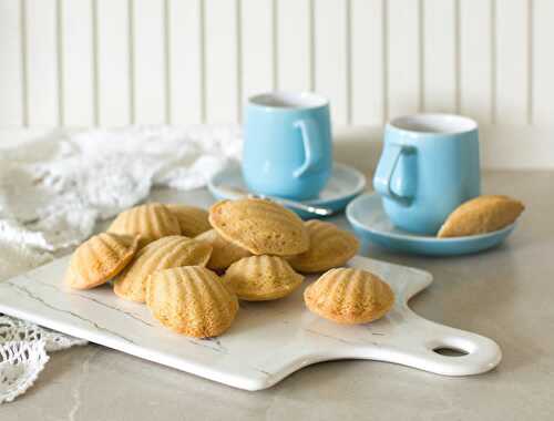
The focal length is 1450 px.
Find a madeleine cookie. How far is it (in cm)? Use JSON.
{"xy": [259, 226], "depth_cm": 110.7}
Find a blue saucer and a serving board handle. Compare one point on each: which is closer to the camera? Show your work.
Blue saucer: at (408, 242), depth ~ 121.3 cm
Serving board handle: at (429, 345), depth ~ 102.2 cm
Comparison: 102.2 < 121.3
Closer to the camera: serving board handle
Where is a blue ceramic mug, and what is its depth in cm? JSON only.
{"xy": [428, 170], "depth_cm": 123.5}
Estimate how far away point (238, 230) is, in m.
1.11
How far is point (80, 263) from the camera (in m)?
1.10
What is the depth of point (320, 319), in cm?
105.8
